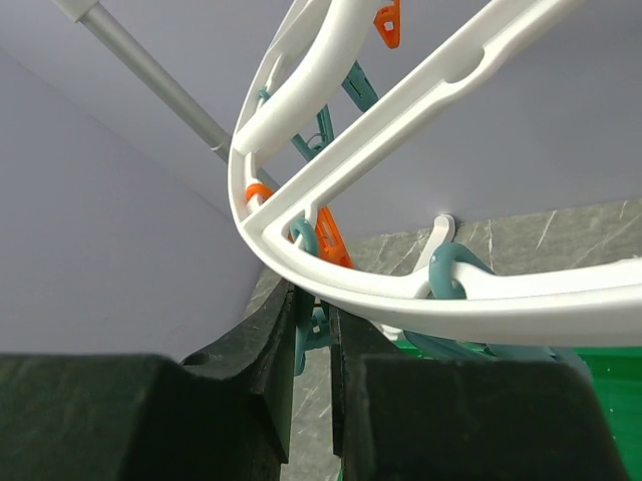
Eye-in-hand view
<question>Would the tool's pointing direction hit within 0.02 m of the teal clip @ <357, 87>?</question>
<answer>No</answer>
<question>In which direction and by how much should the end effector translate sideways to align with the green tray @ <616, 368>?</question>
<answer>0.285 m right</answer>
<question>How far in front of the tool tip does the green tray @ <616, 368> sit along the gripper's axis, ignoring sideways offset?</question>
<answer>0.067 m</answer>
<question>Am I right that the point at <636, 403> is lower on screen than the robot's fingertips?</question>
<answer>Yes</answer>
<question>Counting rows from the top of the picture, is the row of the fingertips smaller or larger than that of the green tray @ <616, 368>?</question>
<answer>Smaller</answer>
